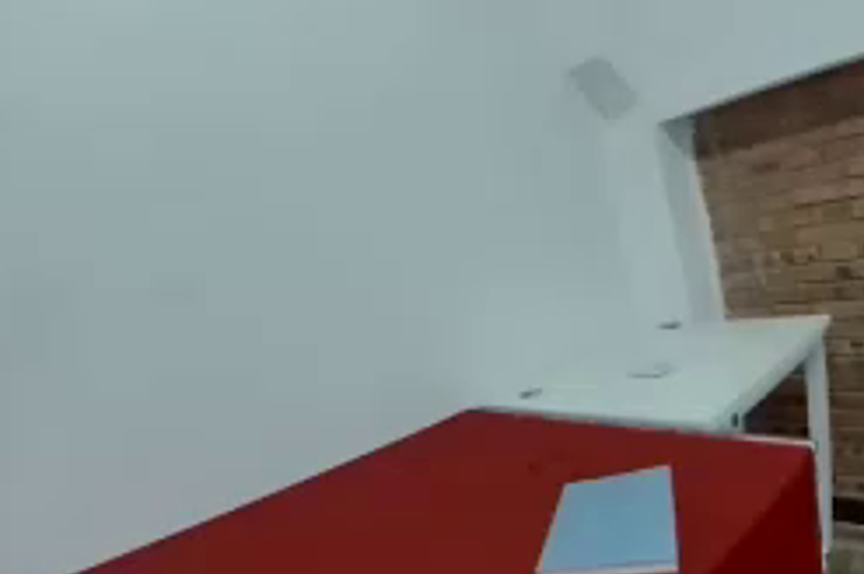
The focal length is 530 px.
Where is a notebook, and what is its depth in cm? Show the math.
Pixel: (613, 519)
Endpoints: (551, 528), (677, 520)
Span in the image = √((677 - 551)² + (528 - 520)²) = 126 px
Real span ≈ 15.2 cm
Depth = focal length × real span / span in the image = 530 × 15.2 / 126 = 63.9 cm
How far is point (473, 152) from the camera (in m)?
1.338
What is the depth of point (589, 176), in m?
1.596
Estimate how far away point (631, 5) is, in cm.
149.2
